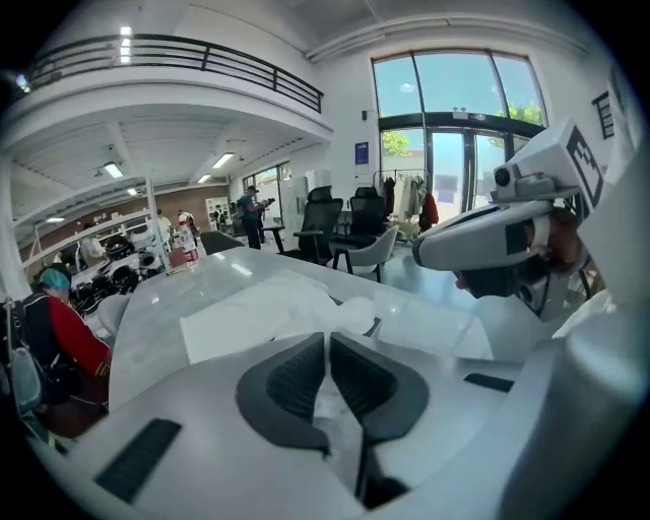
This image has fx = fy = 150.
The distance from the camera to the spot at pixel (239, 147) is 3.08 m.
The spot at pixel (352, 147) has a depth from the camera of 2.73 m.
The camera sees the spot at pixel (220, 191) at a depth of 4.63 m.
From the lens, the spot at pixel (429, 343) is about 0.23 m away.
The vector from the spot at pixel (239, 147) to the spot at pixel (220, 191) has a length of 2.24 m.
